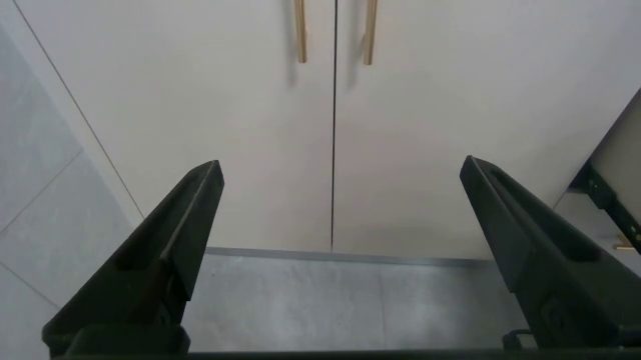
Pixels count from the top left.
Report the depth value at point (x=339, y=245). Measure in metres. From the viewpoint of this photo, point (x=339, y=245) is 0.718 meters away.
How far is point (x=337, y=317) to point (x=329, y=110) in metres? From point (x=337, y=317) to point (x=329, y=110) it is 0.524 meters.
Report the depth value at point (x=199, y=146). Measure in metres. The depth of point (x=199, y=146) is 0.523 meters.
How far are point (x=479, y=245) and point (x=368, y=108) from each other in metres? The straight-line distance between point (x=479, y=245) and point (x=368, y=108) is 0.437 meters.
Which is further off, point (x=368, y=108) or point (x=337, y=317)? Between point (x=337, y=317) and point (x=368, y=108), the one that lies farther from the camera is point (x=337, y=317).
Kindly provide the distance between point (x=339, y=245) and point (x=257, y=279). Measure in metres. From point (x=339, y=245) to point (x=257, y=279) it is 0.264 meters.
